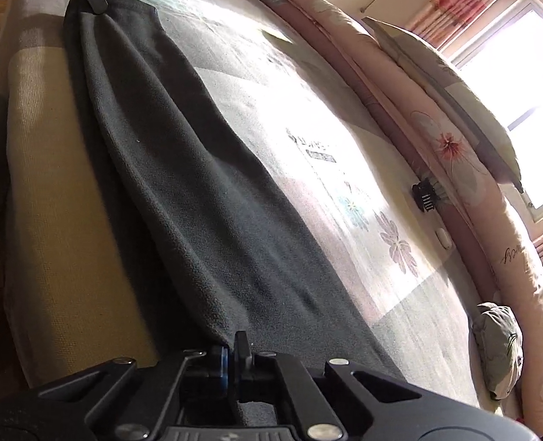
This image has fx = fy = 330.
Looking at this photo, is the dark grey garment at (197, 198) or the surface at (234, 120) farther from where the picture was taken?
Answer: The surface at (234, 120)
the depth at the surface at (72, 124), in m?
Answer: 0.194 meters
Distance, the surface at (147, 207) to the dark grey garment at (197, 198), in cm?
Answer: 3.1 centimeters
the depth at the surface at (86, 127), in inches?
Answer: 7.8 inches
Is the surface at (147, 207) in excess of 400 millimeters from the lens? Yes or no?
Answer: No
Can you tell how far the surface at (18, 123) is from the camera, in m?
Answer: 0.169 meters
